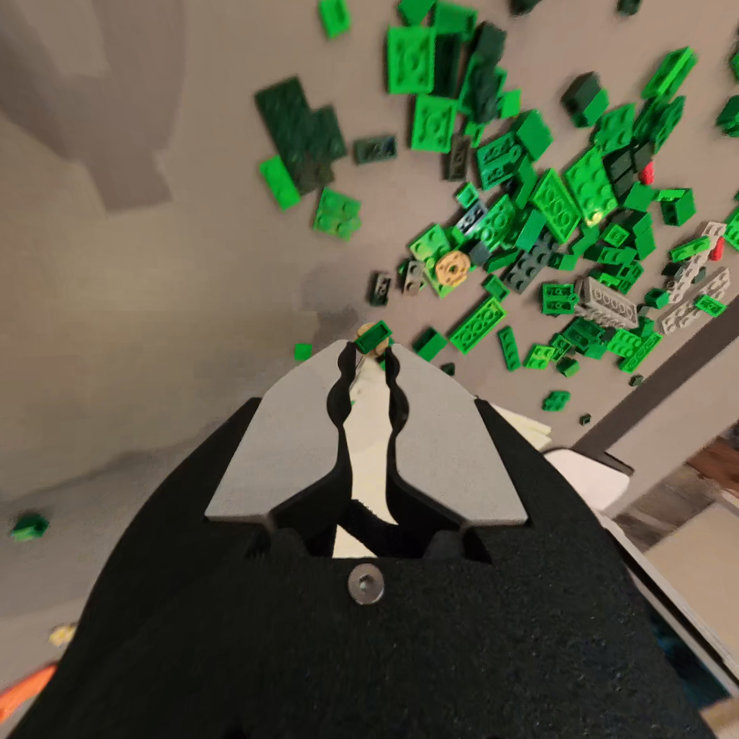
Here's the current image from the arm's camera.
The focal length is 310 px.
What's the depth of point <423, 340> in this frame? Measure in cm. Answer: 16.8 centimetres.
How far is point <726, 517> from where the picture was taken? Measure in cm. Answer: 245.3 centimetres.
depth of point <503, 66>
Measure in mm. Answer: 118 millimetres.
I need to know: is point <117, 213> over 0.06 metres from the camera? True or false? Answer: True.
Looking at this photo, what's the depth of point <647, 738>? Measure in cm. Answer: 3.6 centimetres.
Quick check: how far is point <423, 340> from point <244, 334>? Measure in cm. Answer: 9.1 centimetres.
